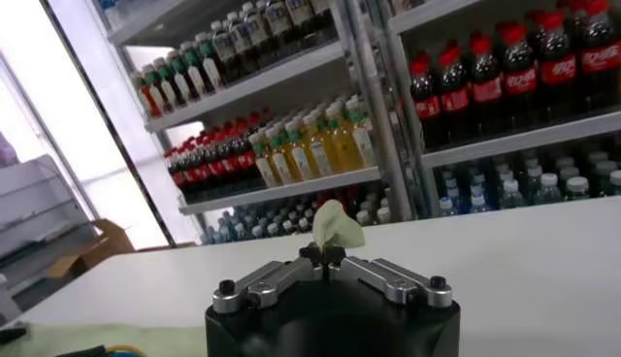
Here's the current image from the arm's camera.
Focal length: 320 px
camera-to-point at <409, 19> distance:
76.3 centimetres.
range to the point at <222, 48>:
102.2 centimetres.
the point at <331, 154> camera depth:
98.9 centimetres.
straight-line distance the point at <470, 83> to the point at <424, 229>:
53.2 centimetres.
nearer item, the point at <12, 220> vs the point at <424, 229>:
The point at <424, 229>.
